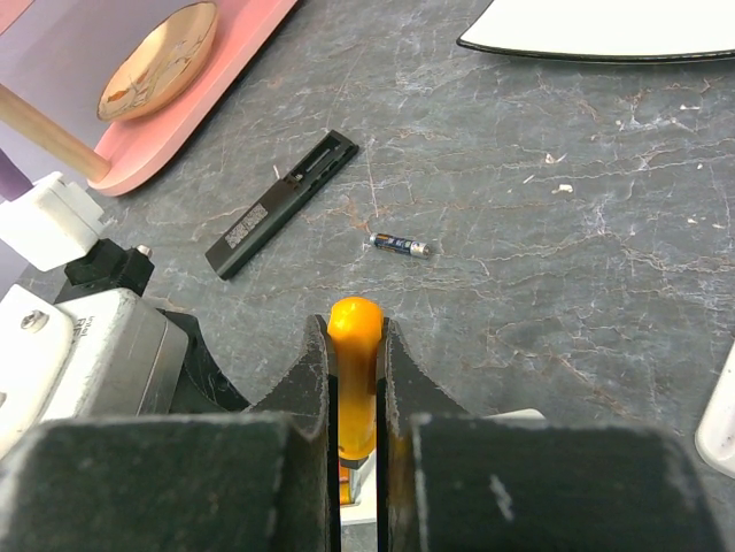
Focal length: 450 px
How long is the flat black bar please? (Unit: mm) Reply in plain English.
About 149 mm.
Which is farther away in this picture, the flat black bar or the bowl? Reply in plain English.
The bowl.
How far does the bowl seen at (x=155, y=59) sit from the flat black bar seen at (x=281, y=206)? (Unit: mm) Reply in plain English.
Estimated: 400 mm.
